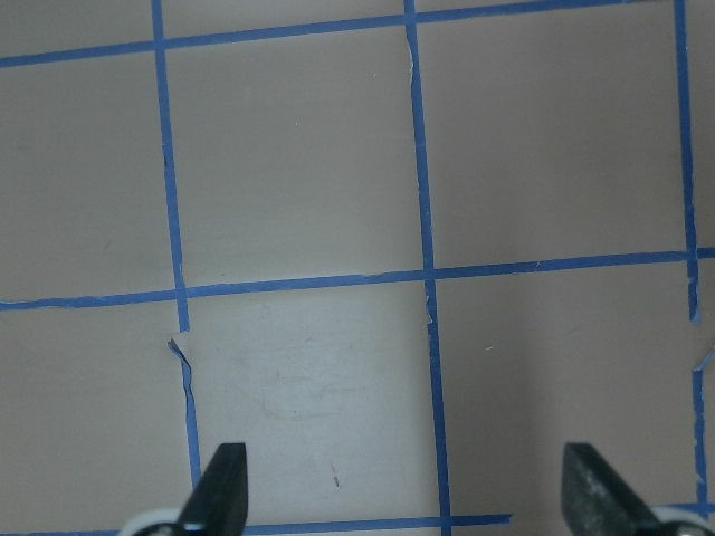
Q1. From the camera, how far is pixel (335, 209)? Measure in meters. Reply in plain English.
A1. Around 0.489 m.

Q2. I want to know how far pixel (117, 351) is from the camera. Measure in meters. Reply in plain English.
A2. Roughly 0.508 m.

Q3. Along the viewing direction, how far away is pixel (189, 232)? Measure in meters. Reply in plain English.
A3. It's about 0.498 m away.

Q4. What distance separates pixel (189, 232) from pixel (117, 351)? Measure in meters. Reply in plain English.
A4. That's roughly 0.138 m.

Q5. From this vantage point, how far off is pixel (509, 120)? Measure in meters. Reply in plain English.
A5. Maybe 0.478 m.

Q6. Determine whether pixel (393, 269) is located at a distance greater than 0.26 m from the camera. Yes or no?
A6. Yes

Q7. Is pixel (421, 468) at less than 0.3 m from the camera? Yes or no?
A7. No

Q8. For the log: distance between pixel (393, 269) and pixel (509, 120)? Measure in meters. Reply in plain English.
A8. My estimate is 0.175 m.

